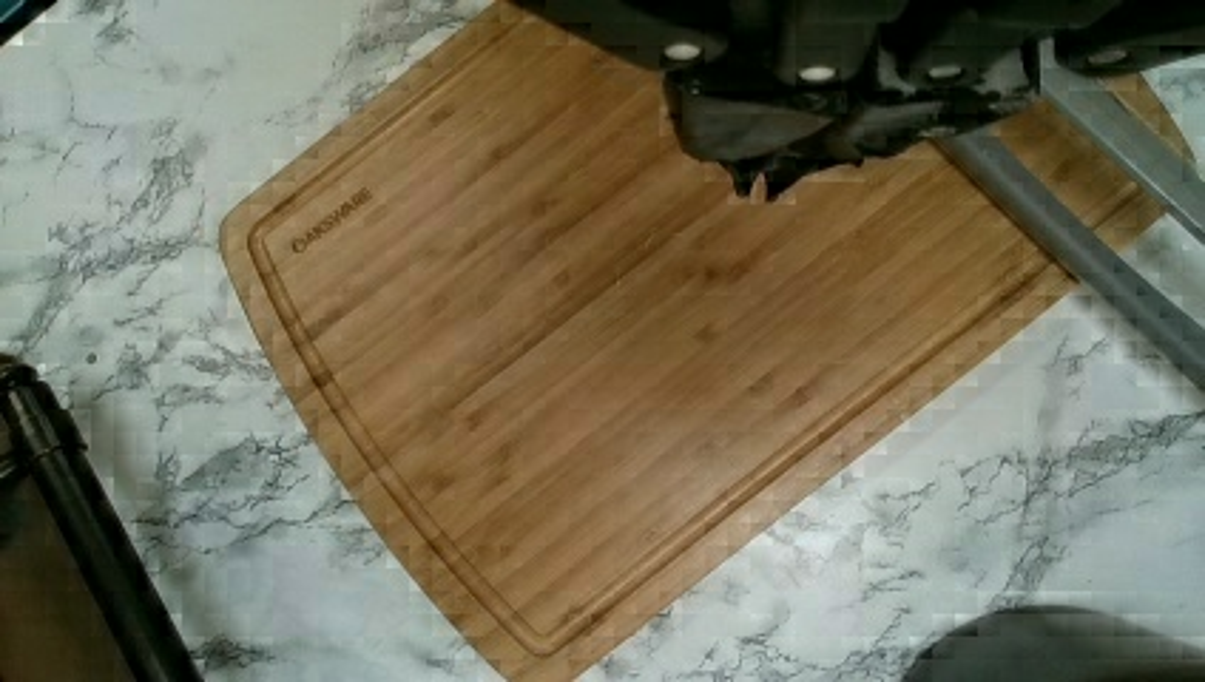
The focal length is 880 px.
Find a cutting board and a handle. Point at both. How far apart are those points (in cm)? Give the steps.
Cutting board: pixel (612, 385), depth ≈ 42.4 cm
Handle: pixel (1078, 242), depth ≈ 38.8 cm
Difference across the image ≈ 21.6 cm
Depth difference = 42.4 − 38.8 = 3.6 cm
Distance = √(difference across the image² + depth difference²) = √(21.6² + 3.6²) = 21.9 cm
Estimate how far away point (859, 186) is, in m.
0.42
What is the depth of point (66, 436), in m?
0.39
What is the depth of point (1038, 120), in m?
0.41
